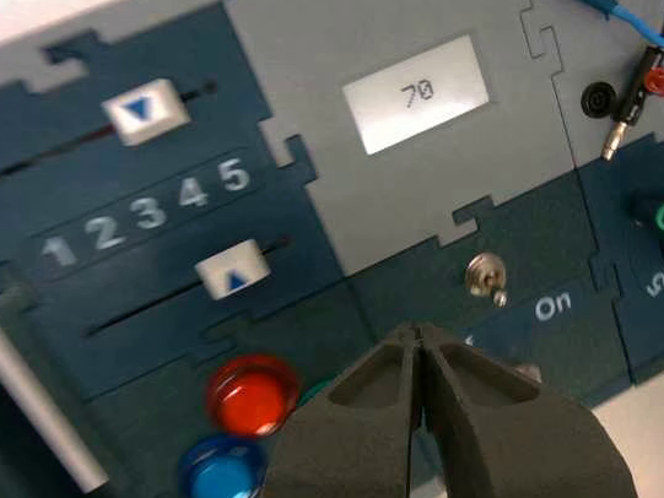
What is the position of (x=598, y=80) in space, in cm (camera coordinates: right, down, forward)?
(10.2, -6.5, 19.4)

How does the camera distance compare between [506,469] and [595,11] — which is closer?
[506,469]

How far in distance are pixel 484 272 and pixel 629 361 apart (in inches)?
3.48

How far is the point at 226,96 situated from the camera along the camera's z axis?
175mm

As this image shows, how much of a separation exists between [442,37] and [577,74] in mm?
55

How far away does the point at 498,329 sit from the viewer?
0.212m

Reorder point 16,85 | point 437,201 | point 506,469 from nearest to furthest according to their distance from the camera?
point 506,469 → point 16,85 → point 437,201

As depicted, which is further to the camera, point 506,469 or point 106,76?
point 106,76

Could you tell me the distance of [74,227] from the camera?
177mm

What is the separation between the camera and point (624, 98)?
19.4 cm

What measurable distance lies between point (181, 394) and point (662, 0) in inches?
9.09

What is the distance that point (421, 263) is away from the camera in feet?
0.656

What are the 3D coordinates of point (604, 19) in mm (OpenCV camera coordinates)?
(101, -85, 187)

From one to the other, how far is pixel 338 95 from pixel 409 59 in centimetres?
2.8

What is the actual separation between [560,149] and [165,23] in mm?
145

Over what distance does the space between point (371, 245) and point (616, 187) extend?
0.343 feet

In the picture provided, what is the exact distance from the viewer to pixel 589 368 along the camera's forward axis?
8.83 inches

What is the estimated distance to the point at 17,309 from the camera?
18.0cm

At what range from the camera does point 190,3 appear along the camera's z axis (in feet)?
0.549

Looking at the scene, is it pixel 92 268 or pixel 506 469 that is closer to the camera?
pixel 506 469

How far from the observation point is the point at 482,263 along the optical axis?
203mm

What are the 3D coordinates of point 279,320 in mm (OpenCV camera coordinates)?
(-19, 26, 196)

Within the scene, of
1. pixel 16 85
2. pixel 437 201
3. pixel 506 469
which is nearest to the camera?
pixel 506 469
